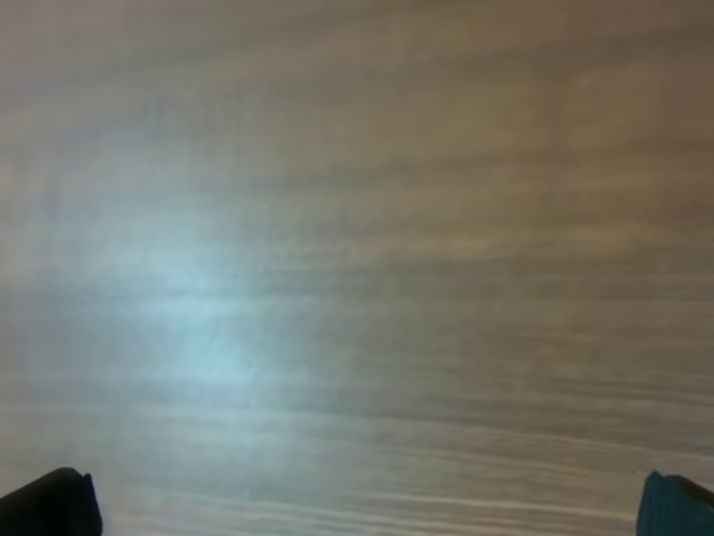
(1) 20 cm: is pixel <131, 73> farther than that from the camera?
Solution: Yes.
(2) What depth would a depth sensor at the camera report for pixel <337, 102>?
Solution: Roughly 35.3 cm.
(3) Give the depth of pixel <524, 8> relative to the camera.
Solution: Roughly 32.6 cm.
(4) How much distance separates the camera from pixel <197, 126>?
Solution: Roughly 38.5 cm.
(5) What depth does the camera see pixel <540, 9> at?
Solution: Roughly 32.2 cm.
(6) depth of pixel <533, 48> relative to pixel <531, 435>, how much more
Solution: Roughly 4.7 cm.
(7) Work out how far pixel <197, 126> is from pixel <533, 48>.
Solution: Roughly 21.1 cm.
